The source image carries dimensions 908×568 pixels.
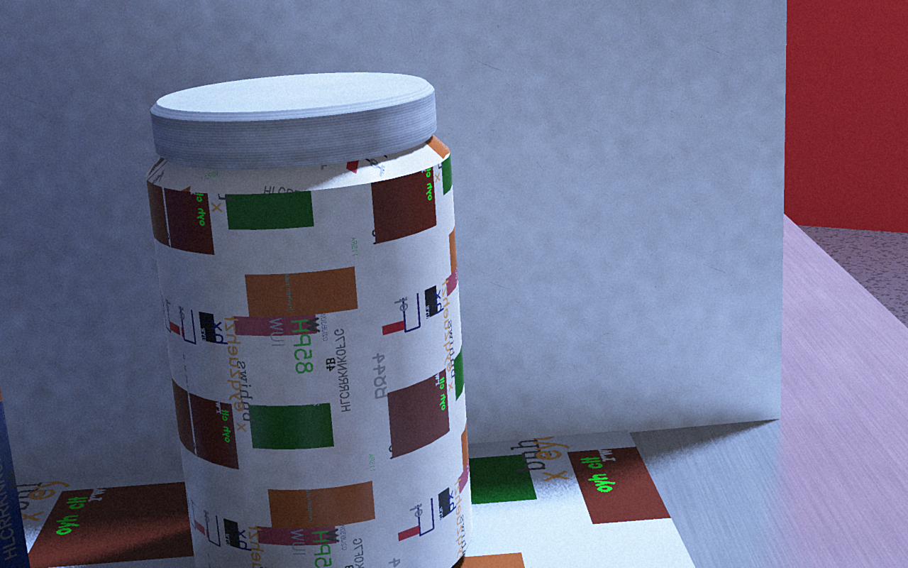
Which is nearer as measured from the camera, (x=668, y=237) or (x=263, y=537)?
(x=263, y=537)

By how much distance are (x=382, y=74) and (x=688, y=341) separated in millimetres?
164

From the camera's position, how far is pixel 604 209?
1.491ft

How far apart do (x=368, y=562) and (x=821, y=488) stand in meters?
0.163

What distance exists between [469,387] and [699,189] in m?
0.110

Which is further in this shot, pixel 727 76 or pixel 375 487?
pixel 727 76

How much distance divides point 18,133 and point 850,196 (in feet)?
10.010

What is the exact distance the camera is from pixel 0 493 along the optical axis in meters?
0.350

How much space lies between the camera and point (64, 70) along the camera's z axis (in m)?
0.425

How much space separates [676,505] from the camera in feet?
1.377

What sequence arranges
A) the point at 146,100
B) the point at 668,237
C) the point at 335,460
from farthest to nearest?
the point at 668,237 → the point at 146,100 → the point at 335,460

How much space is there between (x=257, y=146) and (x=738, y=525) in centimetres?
19.6

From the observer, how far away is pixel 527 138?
17.52 inches

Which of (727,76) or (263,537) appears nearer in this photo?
(263,537)

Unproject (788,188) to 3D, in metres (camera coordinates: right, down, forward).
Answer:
(0.870, -0.248, 3.325)

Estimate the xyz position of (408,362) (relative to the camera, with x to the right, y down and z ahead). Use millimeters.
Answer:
(-12, 21, 347)

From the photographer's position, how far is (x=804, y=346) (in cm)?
55.8

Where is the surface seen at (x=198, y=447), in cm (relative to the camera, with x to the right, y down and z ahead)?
(-7.1, 4.6, 35.7)

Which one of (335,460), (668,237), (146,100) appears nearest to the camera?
(335,460)

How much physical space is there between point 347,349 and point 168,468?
159mm

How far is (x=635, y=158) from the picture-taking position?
45.1cm

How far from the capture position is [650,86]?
17.48 inches

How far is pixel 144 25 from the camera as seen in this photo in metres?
0.423
